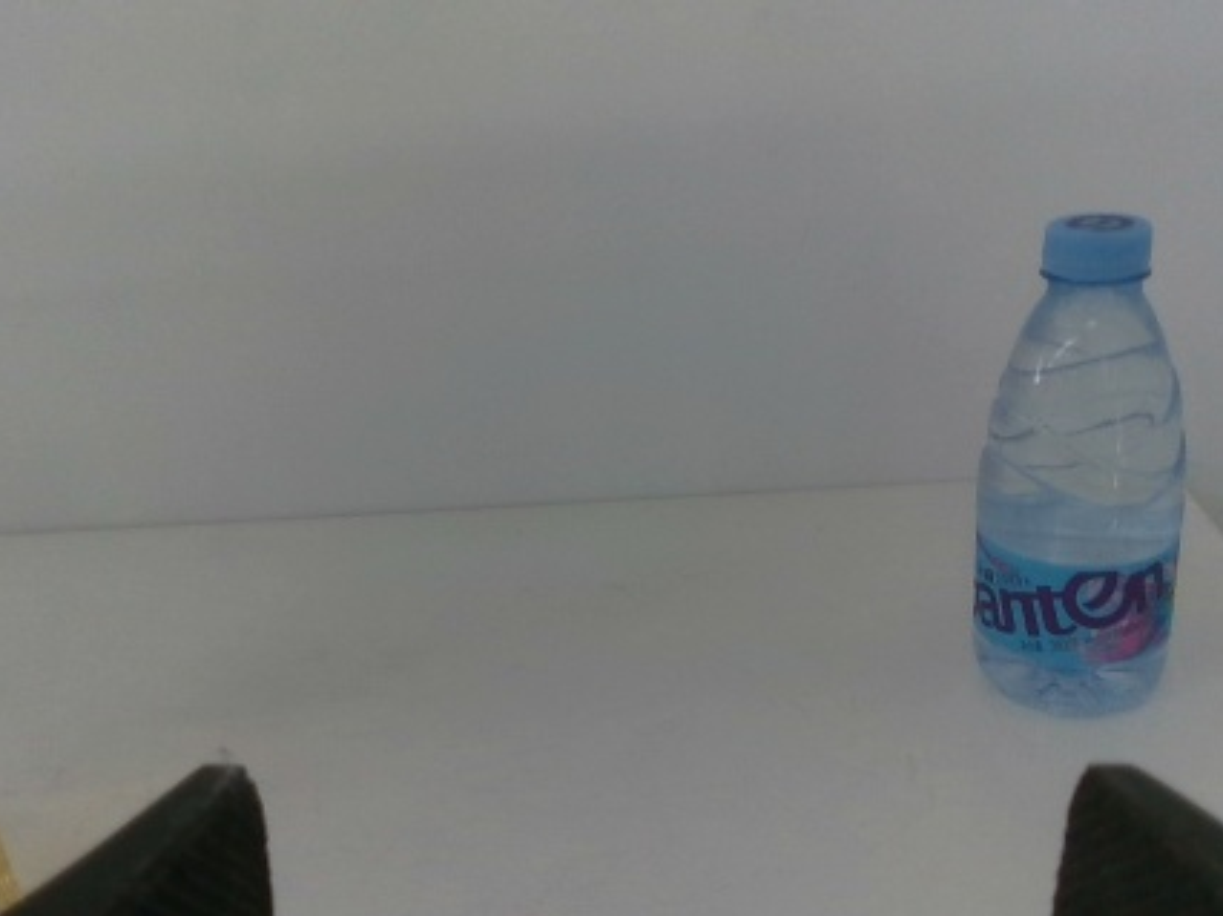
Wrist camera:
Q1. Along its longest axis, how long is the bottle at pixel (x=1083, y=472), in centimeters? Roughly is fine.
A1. Probably 17 centimeters.

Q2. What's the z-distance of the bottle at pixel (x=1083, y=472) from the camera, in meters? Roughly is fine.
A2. 0.42 meters.

